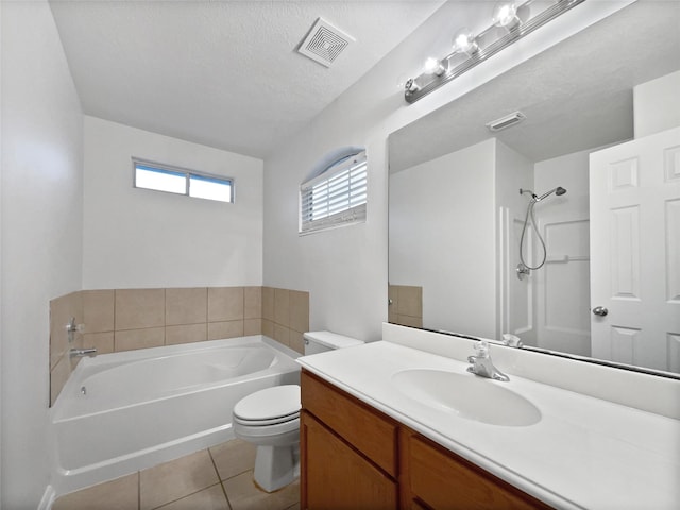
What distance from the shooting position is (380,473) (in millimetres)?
816

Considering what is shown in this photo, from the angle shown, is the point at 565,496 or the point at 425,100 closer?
the point at 565,496

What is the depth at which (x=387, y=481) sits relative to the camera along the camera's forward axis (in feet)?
2.60

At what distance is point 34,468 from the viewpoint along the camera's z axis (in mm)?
1223

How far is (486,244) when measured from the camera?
1.14 m

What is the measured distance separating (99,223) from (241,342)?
167 centimetres

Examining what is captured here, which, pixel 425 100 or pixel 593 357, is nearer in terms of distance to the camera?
pixel 593 357

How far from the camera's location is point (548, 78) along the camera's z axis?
3.19 ft

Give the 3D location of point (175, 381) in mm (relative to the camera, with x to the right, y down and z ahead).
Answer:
(-1480, 1145, 2480)

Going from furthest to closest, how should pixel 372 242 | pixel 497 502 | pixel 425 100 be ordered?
pixel 372 242 > pixel 425 100 > pixel 497 502

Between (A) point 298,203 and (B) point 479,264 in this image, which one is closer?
(B) point 479,264

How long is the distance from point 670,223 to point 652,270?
0.13 metres

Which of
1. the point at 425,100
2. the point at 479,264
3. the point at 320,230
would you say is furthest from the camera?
the point at 320,230

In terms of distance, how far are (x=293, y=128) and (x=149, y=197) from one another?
1478mm

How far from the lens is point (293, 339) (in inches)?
98.4

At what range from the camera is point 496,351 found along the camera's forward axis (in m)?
1.07

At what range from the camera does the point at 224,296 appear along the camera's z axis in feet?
9.45

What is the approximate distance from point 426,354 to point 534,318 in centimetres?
48

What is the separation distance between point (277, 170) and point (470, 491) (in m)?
2.81

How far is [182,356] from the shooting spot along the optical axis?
254cm

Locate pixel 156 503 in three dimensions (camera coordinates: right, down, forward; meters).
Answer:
(-0.96, 1.30, 1.44)

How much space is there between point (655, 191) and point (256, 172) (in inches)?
121

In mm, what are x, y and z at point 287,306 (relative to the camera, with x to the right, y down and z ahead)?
(-499, 489, 2611)
